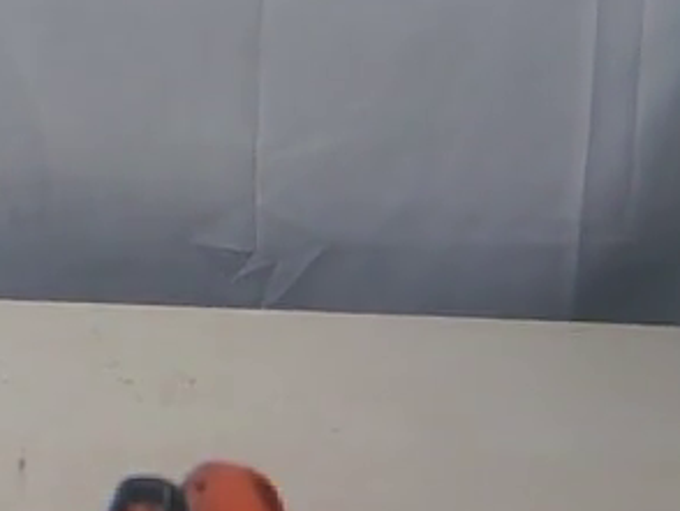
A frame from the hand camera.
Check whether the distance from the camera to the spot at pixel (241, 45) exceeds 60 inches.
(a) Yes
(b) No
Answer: b
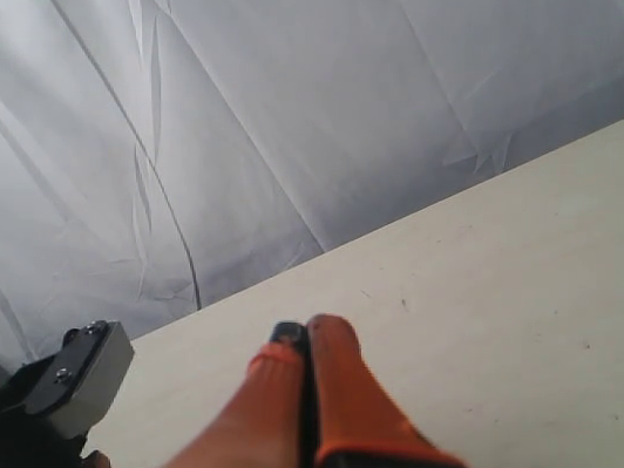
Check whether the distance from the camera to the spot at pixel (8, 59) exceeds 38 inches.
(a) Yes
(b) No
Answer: b
